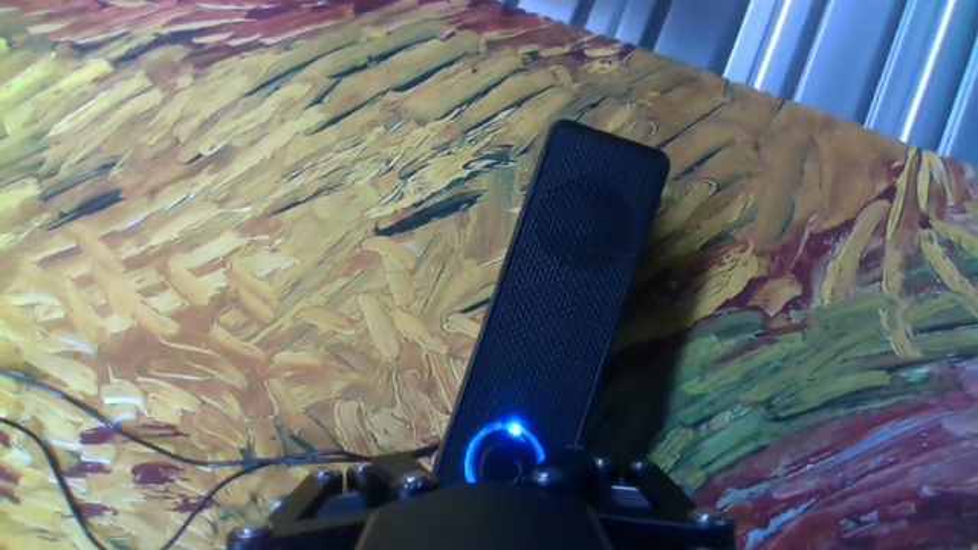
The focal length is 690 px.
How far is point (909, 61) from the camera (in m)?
0.37
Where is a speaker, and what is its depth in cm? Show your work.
Pixel: (599, 177)
Opposite edges: (493, 297), (612, 337)
Apparent size = √((612 - 493)² + (337 - 297)²) = 126 px
Actual size ≈ 5.6 cm
Distance = focal length · actual size / apparent size = 690 · 5.6 / 126 = 30.7 cm
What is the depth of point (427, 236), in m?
0.38
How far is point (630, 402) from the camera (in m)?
0.36
